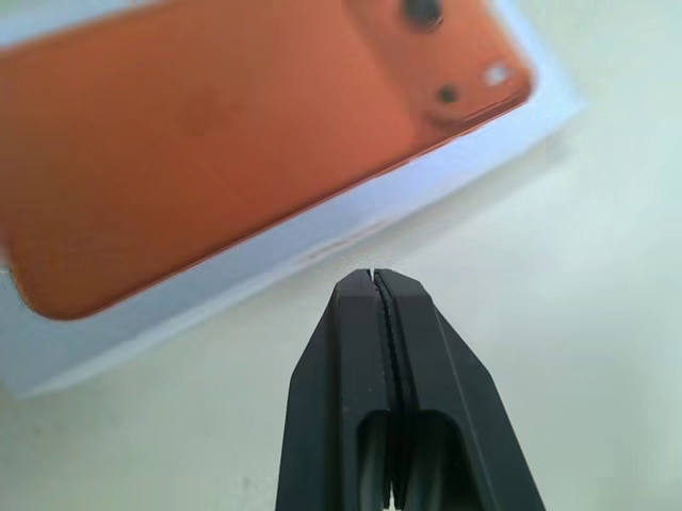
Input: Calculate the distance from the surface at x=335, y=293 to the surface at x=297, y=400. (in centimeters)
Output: Roughly 2.4 centimeters.
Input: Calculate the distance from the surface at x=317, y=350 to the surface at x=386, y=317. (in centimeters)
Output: Roughly 1.4 centimeters.
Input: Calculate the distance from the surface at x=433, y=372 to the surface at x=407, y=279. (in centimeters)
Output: Roughly 2.7 centimeters.
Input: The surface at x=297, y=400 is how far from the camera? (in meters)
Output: Depth: 0.064 meters.
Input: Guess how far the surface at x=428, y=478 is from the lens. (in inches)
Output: 2.4 inches from the camera.
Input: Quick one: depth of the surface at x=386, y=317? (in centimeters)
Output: I'd say 7.5 centimeters.
